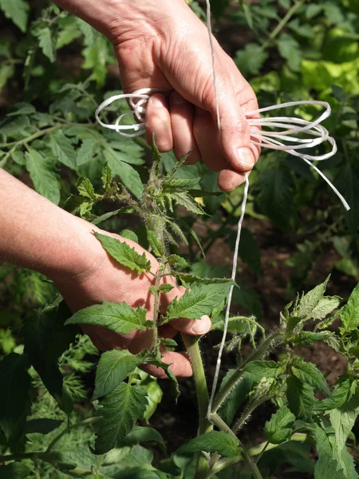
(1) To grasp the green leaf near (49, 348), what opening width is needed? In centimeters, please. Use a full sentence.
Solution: The estimated width of the green leaf near (49, 348) is 3.9 centimeters.
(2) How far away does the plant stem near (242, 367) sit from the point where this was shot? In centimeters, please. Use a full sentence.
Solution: In camera coordinates, the plant stem near (242, 367) has a depth of 71.8 centimeters.
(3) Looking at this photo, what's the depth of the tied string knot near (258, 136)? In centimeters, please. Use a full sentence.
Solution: The tied string knot near (258, 136) lies at roughly 81.1 centimeters from the camera.
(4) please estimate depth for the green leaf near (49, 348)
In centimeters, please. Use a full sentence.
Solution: Looking through the camera, the green leaf near (49, 348) is about 73.1 centimeters away.
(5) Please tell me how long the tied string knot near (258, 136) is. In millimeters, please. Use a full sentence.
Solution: A ruler laid along the tied string knot near (258, 136) would read about 201 millimeters.
